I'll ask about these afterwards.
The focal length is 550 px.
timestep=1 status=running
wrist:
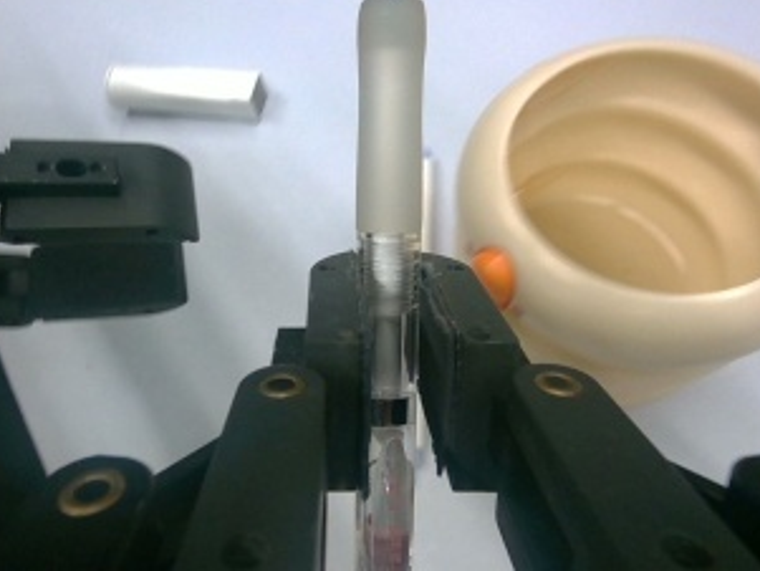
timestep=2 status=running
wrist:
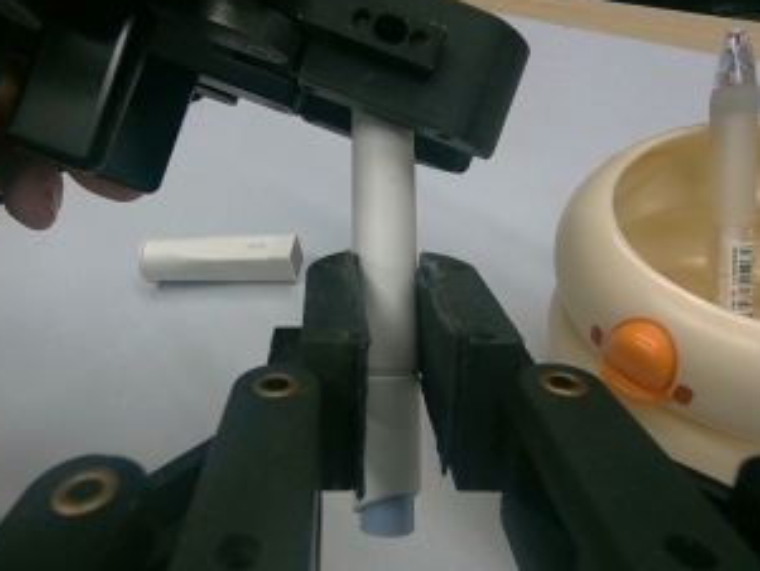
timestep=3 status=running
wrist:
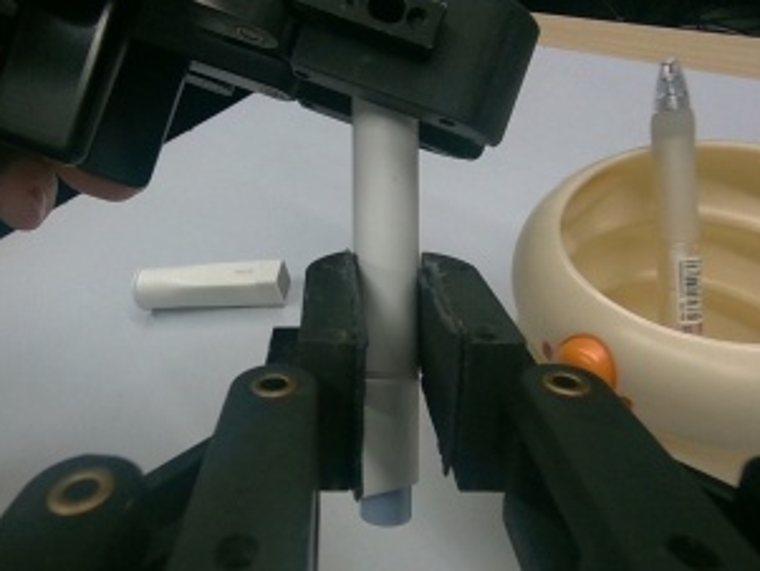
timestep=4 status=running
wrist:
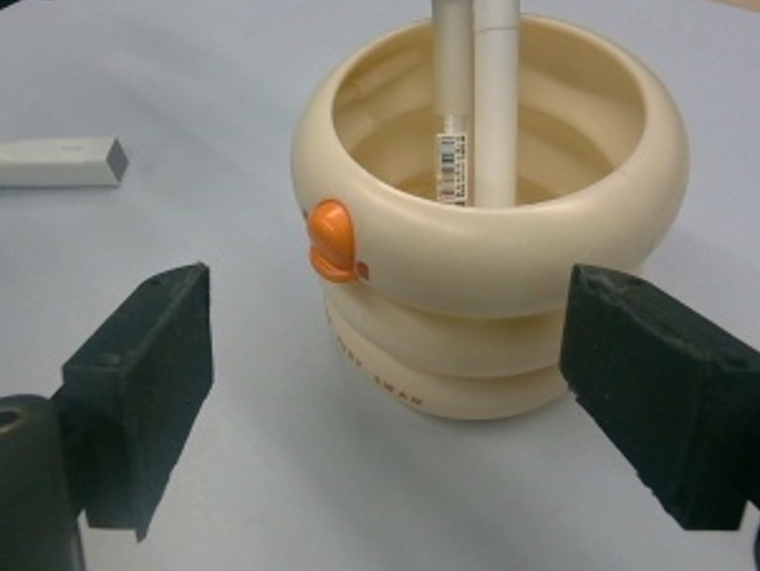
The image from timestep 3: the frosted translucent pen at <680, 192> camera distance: 0.160 m
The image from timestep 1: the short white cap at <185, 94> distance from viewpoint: 0.295 m
